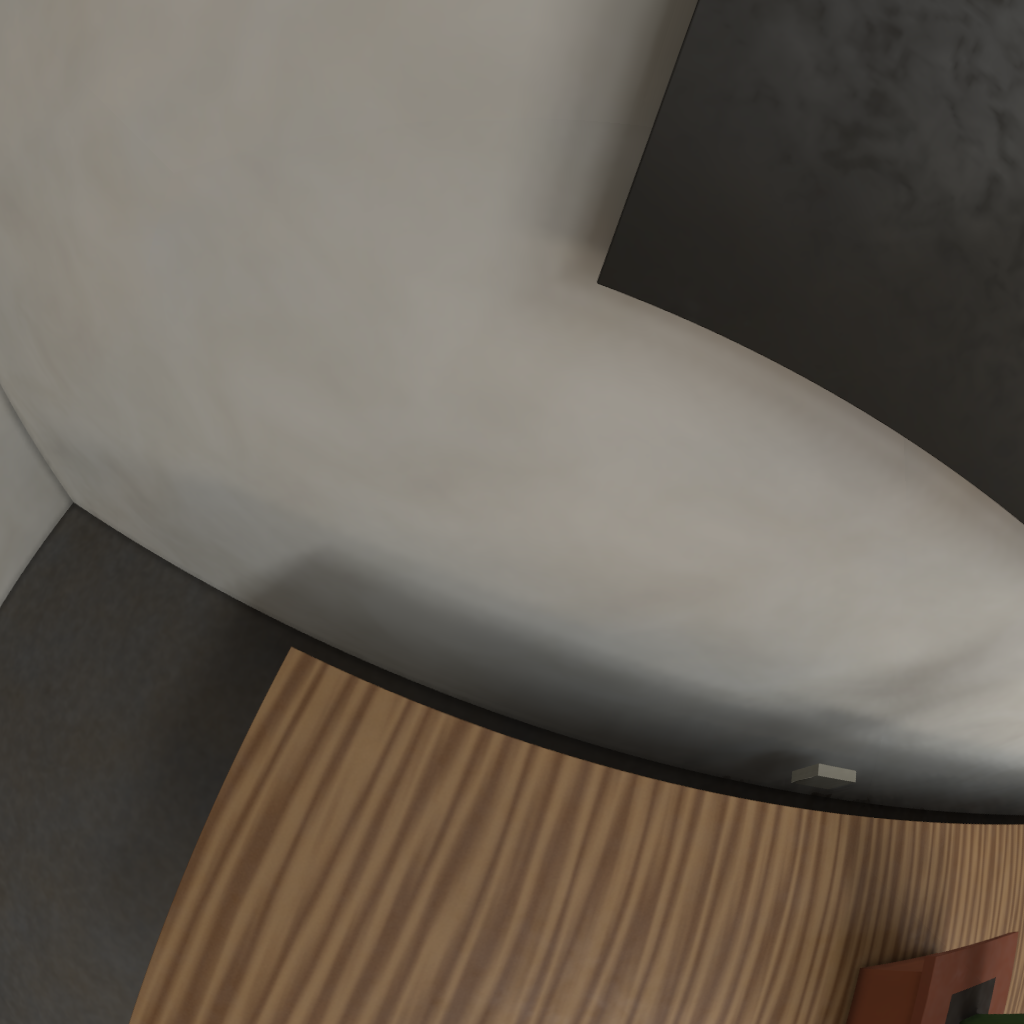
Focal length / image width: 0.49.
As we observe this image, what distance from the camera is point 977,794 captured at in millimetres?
1448

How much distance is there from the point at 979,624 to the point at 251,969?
1441 millimetres

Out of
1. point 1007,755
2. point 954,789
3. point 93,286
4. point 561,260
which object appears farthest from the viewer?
point 954,789

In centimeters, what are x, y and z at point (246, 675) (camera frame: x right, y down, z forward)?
(-100.4, 61.8, 164.6)

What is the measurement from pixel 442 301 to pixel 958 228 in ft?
1.794

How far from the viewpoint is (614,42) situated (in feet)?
0.964

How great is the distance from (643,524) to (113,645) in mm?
2055

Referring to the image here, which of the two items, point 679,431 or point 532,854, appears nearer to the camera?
point 679,431

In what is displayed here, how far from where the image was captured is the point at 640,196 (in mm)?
330

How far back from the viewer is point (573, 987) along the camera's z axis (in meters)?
0.568

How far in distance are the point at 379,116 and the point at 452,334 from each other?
0.936 ft

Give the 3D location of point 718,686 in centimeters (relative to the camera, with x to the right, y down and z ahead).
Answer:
(51.0, 43.1, 111.7)

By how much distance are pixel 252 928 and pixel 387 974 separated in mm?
228

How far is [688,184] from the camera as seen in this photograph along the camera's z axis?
0.309m

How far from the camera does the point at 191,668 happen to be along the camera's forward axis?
1.597 metres

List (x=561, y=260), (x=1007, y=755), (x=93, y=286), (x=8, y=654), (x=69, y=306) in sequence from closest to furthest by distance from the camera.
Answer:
(x=561, y=260), (x=93, y=286), (x=69, y=306), (x=1007, y=755), (x=8, y=654)

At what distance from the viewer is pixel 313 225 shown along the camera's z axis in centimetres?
51.9

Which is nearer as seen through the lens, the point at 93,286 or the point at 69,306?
the point at 93,286

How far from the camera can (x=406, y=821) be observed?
705 mm

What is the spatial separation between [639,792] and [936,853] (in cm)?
96.3

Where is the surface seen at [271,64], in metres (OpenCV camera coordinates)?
(-0.269, -0.500, 0.354)

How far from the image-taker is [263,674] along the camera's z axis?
5.467ft

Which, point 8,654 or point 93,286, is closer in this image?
point 93,286
